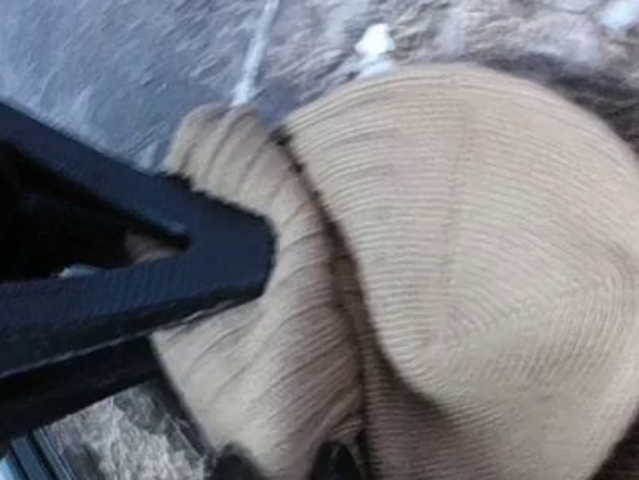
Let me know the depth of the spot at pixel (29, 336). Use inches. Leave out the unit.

3.0

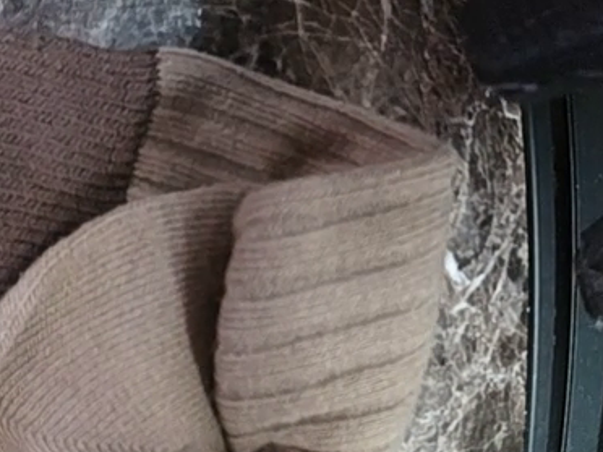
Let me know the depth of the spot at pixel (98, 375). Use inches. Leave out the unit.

2.7

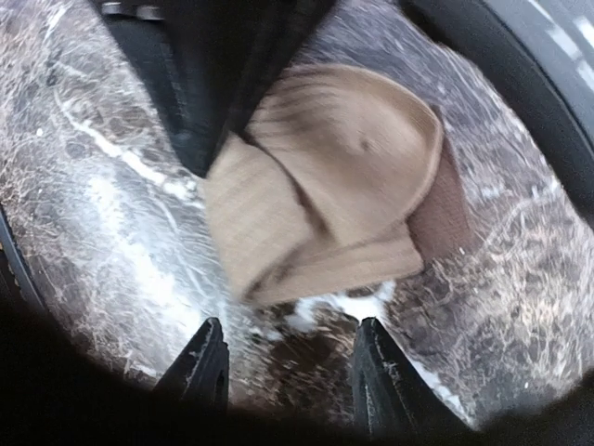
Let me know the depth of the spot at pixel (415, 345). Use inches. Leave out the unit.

4.7

